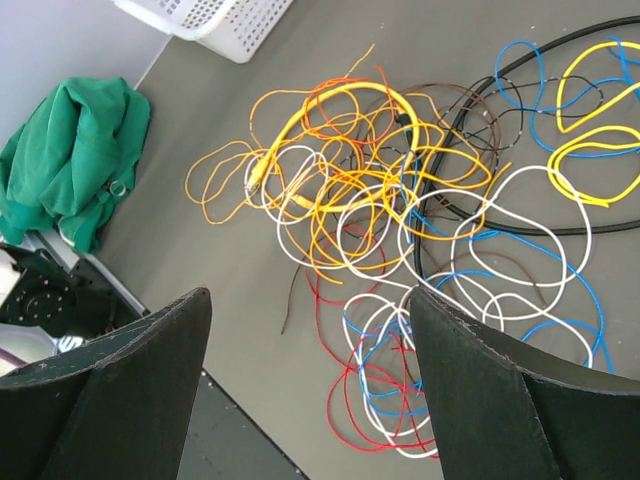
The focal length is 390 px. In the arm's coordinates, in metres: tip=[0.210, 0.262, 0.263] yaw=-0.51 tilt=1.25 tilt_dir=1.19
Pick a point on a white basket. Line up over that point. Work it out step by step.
White basket: pixel (232, 27)
Spot straight below the gripper: (412, 349)
Offset right in the picture: about -0.174 m
Offset up in the picture: about 0.382 m
Picture right, in the arm's axes = (cos(yaw), sin(yaw)) = (cos(-0.51), sin(-0.51)) = (0.873, -0.488)
Picture up, in the arm's axes = (-sin(yaw), cos(yaw)) = (0.488, 0.873)
Move = offset right * picture right + offset up * picture up = -0.174 * (0.873, -0.488) + 0.382 * (0.488, 0.873) = (0.035, 0.418) m
New position = tip + move = (0.210, 0.262) + (0.035, 0.418) = (0.245, 0.680) m
Length of the move = sqrt(0.035^2 + 0.418^2) = 0.419 m
Lined up already (within 0.02 m)? 0.419 >= 0.02, so no
